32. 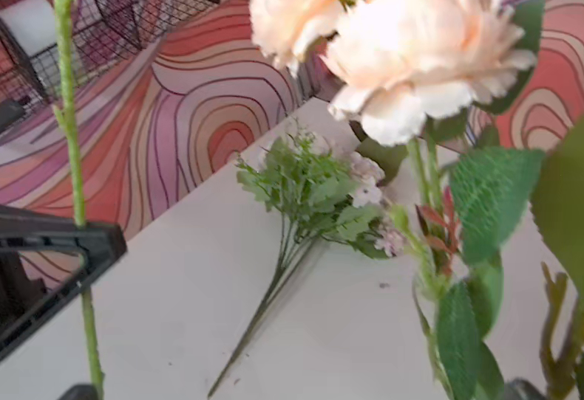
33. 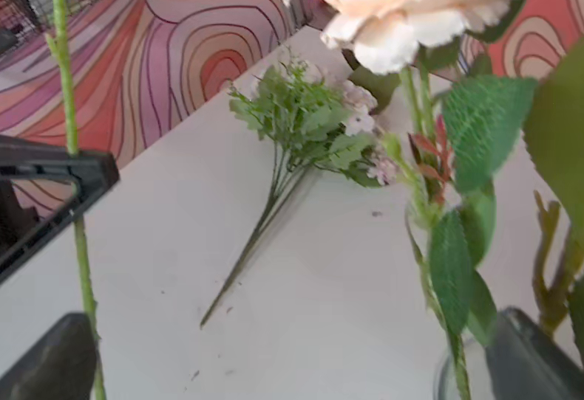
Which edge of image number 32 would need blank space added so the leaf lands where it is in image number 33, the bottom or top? Bottom.
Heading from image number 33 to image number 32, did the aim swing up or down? Up.
